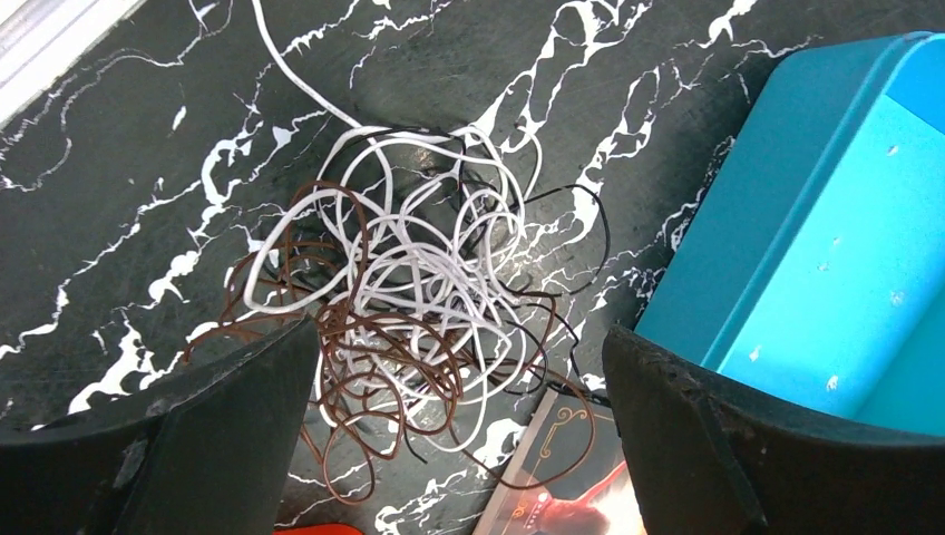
Seen from the wrist camera, the book is offset from the fingertips by 2.9 inches to the right.
The left/right gap between the gripper fingers and the light blue tray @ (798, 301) measures 7.7 inches to the right.
By my estimate, the book is 11.0 inches from the camera.
The fingertips would come level with the light blue tray after a forward move of 3.2 inches.
